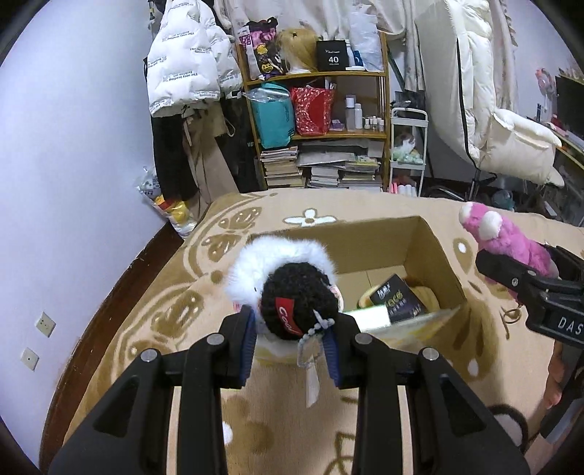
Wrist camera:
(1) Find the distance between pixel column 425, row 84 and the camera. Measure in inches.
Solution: I'd say 30.3in.
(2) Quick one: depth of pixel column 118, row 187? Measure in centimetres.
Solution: It's roughly 86.6cm from the lens.
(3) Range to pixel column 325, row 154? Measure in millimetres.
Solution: I'd say 1125mm.
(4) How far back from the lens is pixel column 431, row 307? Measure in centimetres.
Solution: Pixel column 431, row 307 sits about 22.7cm away.
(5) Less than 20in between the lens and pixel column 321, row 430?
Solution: Yes.
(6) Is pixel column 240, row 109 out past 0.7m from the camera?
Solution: Yes.
